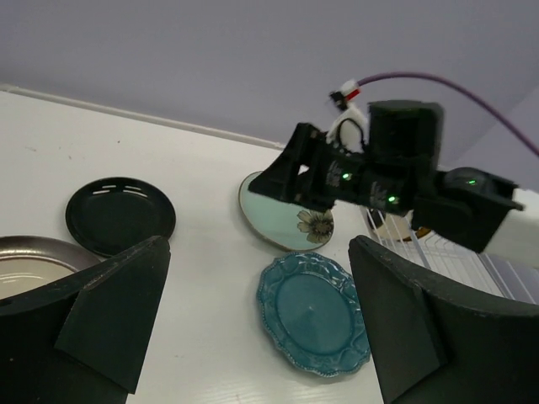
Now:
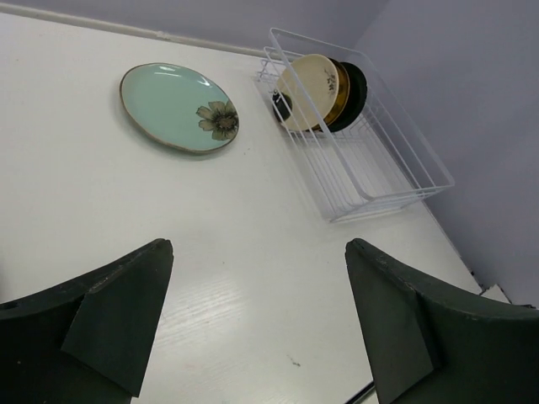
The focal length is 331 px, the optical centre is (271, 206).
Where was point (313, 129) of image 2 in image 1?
[404, 240]
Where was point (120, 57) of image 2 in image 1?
[244, 163]
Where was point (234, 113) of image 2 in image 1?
[331, 220]
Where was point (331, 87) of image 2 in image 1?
hidden
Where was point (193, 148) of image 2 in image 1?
[289, 246]
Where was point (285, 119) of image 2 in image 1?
[377, 226]
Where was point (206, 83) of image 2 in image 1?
hidden
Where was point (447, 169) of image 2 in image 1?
out of view
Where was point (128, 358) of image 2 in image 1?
on the gripper
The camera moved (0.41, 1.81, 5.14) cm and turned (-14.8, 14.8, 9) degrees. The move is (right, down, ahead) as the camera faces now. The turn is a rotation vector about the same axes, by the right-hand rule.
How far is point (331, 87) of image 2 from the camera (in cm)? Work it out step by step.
Match in image 1: hidden, so can't triangulate
Depth ≈ 61.4 cm
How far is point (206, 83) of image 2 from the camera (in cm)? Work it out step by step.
Match in image 1: hidden, so can't triangulate
Depth ≈ 60.3 cm
